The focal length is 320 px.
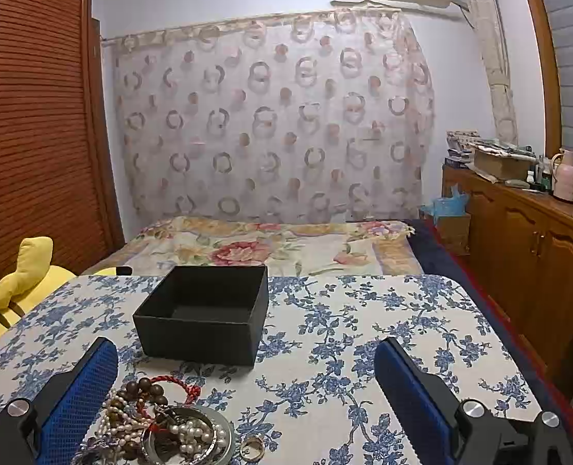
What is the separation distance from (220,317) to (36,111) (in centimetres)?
109.8

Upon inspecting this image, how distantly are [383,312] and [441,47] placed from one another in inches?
91.64

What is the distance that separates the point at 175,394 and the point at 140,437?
0.070m

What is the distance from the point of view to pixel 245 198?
2.285 meters

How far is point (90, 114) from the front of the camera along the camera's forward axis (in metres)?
1.181

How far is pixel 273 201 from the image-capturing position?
7.514 ft

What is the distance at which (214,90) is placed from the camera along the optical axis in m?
2.046

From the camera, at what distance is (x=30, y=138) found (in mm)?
824

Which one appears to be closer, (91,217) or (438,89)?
(91,217)

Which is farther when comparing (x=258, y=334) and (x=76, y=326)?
(x=76, y=326)

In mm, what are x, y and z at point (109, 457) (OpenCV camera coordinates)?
(-142, 188, 183)

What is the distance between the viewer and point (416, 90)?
196.8 centimetres

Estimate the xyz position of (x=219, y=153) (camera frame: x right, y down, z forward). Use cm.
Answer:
(-46.7, -56.9, 218.8)

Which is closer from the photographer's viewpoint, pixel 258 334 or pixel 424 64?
pixel 258 334

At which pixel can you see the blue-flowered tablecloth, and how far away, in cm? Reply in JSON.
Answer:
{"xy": [351, 421], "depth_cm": 23.5}

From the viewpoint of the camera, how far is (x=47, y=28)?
79.5 centimetres

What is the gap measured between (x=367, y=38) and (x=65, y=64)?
1.869 metres

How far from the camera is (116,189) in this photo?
7.134 ft

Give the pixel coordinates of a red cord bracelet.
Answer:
[178,382]

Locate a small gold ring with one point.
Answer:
(252,448)
